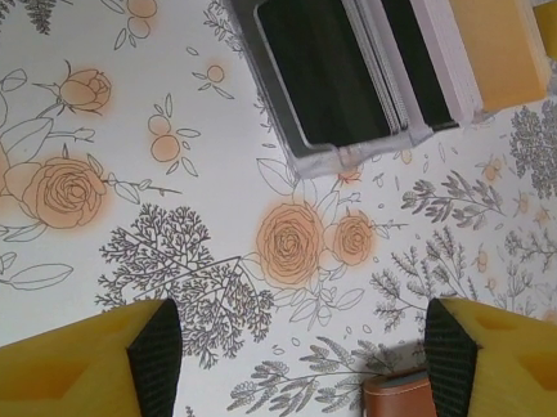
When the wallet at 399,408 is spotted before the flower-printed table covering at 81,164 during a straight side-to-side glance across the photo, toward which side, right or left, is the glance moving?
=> left
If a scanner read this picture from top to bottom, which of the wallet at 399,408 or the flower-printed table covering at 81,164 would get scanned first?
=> the flower-printed table covering
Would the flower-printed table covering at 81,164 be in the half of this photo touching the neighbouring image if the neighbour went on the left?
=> yes
